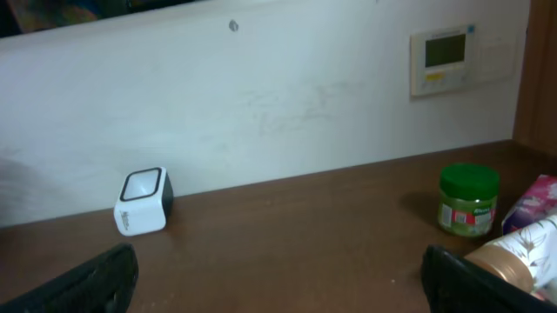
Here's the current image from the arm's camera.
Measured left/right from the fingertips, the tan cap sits 19 cm to the right.
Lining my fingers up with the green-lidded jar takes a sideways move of 24 cm to the right.
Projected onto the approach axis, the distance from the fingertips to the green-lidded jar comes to 24 cm.
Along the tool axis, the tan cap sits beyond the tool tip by 11 cm.
